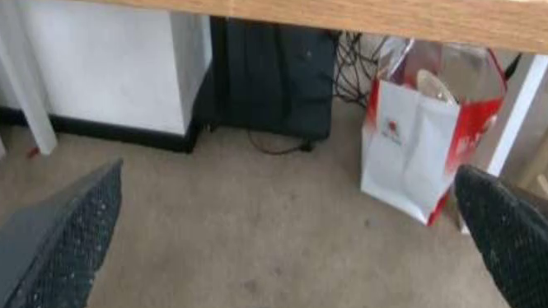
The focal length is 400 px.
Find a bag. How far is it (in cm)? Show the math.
Location: (451, 74)
Endpoints: (367, 112), (477, 142)
Apparent span = √((477 - 367)² + (142 - 112)²) = 114 px
Real span ≈ 24.7 cm
Depth = focal length · real span / apparent span = 400 · 24.7 / 114 = 86.7 cm
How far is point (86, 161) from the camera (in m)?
1.143
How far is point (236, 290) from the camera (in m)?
0.892
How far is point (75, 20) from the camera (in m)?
1.010
